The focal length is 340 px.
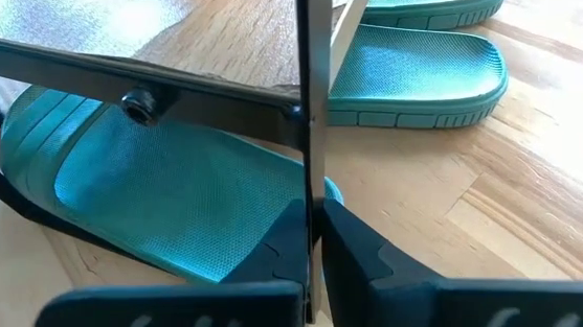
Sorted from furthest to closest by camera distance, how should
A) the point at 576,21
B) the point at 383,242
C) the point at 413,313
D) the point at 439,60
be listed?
1. the point at 576,21
2. the point at 439,60
3. the point at 383,242
4. the point at 413,313

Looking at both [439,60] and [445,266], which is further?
[439,60]

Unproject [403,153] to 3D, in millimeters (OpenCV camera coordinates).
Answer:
(74, -7, 228)

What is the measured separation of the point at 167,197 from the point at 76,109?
71 mm

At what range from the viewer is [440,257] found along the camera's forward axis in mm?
187

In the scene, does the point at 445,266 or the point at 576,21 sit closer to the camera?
the point at 445,266

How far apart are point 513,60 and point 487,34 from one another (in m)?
0.04

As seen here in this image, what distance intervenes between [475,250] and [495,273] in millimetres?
14

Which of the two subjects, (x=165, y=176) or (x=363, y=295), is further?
(x=165, y=176)

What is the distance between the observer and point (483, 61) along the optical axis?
9.38 inches

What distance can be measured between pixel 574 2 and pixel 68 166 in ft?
1.40

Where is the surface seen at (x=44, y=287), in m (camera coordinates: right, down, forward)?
(-0.145, 0.073, 0.194)

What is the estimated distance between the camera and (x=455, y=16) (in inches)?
11.11

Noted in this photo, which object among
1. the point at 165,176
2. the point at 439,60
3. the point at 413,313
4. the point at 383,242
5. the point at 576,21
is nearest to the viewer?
the point at 413,313

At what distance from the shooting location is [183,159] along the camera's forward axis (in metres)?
0.21

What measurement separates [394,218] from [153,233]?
0.14 metres

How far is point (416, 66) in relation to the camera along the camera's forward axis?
0.789 feet

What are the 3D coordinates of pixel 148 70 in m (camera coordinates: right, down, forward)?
(-0.036, -0.024, 0.084)

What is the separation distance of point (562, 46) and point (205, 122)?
31.3cm

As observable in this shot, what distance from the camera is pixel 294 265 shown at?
0.07 m

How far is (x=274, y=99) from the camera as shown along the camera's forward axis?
3.05 inches

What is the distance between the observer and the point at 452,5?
0.906ft

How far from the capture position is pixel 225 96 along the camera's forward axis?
80mm
